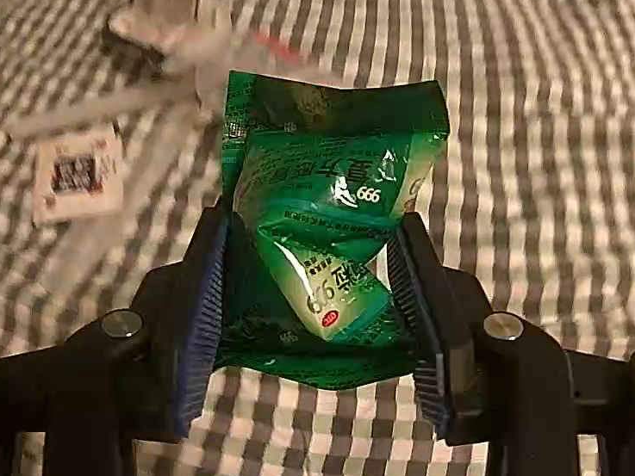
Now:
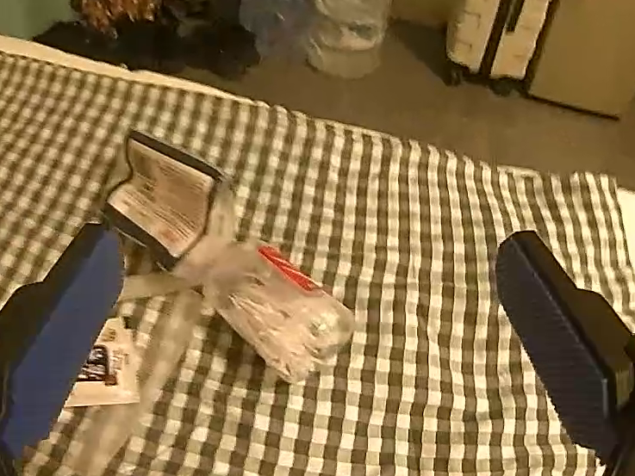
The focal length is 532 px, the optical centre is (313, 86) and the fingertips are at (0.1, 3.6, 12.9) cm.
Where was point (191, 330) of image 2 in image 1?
[186, 136]
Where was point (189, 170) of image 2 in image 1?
out of view
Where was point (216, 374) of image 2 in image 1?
[209, 177]
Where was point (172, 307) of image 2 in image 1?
[168, 116]
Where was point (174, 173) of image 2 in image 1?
out of view
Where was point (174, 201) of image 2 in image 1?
[168, 8]
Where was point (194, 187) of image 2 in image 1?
out of view
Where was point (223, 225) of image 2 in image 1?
[216, 18]
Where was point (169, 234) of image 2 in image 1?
[161, 37]
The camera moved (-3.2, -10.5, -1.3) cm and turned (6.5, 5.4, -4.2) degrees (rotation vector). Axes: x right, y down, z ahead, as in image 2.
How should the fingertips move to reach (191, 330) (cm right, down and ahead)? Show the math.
Match in image 1: (186, 136)
Lens distortion: too large to triangulate
Estimated depth ≈ 32.8 cm
Right of the camera ≈ -8.3 cm
Down from the camera ≈ 16.6 cm
From the fingertips = (right, down, depth) - fingertips = (-8.3, 16.6, 32.8) - (0.1, 3.6, 12.9) = (-8.4, 13.0, 19.9) cm
Between the fingers? no
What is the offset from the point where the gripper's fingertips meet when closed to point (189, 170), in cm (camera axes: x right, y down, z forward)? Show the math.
Match in image 1: out of view, so can't triangulate
Estimated depth ≈ 34.9 cm
Right of the camera ≈ -8.3 cm
Down from the camera ≈ 5.7 cm
From the fingertips = (right, down, depth) - fingertips = (-8.3, 5.7, 34.9) - (0.1, 3.6, 12.9) = (-8.4, 2.1, 22.0) cm
Between the fingers? no
